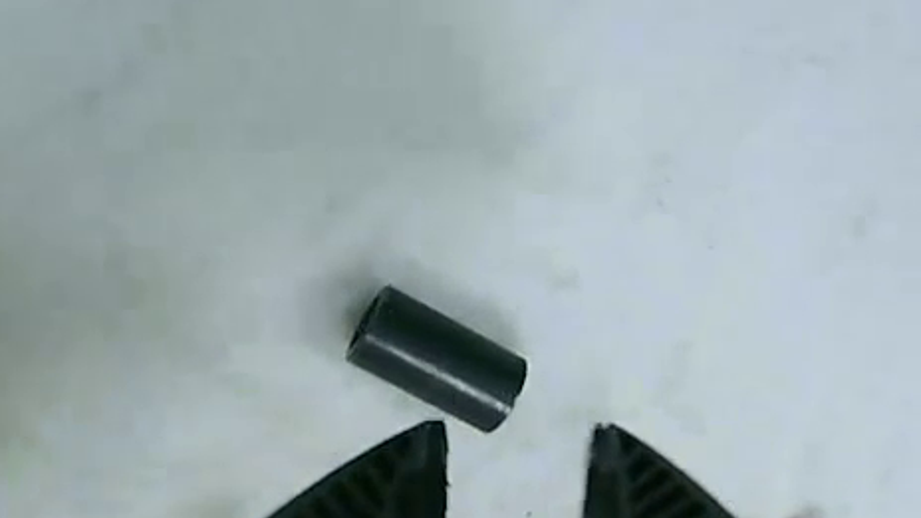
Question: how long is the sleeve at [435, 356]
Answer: Based on the photo, the length of the sleeve at [435, 356] is estimated at 3.5cm.

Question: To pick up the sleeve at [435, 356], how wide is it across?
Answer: From the image, the width of the sleeve at [435, 356] is estimated at 1.7cm.

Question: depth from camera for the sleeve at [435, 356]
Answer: Looking through the camera, the sleeve at [435, 356] is about 17.5cm away.

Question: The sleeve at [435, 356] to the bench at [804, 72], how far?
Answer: A straight line from the sleeve at [435, 356] to the bench at [804, 72] would be 11.6cm long.

